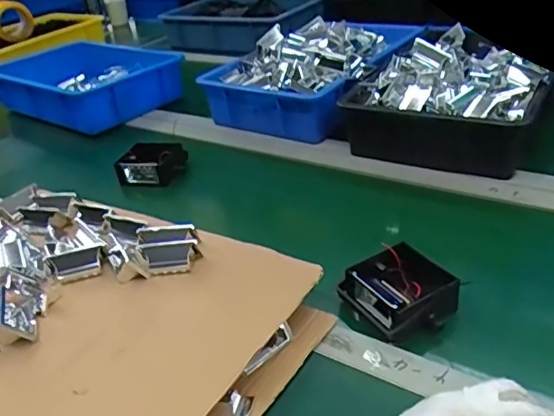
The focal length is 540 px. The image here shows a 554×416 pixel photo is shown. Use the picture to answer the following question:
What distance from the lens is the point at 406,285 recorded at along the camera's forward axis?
58.2 cm

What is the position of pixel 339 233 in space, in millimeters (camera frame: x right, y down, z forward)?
(134, 54, 1152)

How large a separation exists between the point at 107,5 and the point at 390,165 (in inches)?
58.94

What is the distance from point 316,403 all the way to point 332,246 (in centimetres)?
70.1

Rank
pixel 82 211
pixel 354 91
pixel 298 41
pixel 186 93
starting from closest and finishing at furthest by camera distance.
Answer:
pixel 82 211
pixel 354 91
pixel 298 41
pixel 186 93

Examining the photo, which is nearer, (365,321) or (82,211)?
(365,321)

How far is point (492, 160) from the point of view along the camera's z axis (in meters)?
0.737

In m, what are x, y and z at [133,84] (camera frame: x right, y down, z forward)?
(-0.294, -0.252, 1.111)

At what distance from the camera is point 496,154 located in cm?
72.8

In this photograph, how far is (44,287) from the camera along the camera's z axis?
0.578 m

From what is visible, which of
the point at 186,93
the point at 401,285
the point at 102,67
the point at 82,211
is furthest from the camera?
the point at 102,67

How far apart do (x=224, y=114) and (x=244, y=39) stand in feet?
1.772

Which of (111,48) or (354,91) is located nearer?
(354,91)

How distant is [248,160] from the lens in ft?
3.240

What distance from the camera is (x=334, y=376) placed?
49.3cm

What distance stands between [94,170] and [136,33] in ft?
3.744

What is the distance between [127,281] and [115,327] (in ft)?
0.187

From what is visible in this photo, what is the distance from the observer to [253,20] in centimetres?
143.1

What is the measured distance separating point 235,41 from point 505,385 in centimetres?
129.4

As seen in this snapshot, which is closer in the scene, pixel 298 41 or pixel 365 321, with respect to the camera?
pixel 365 321

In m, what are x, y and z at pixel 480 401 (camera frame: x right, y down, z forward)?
(0.123, 0.118, 0.329)

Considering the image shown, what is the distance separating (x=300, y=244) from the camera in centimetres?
114.7

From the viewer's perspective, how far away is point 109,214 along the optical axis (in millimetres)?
663
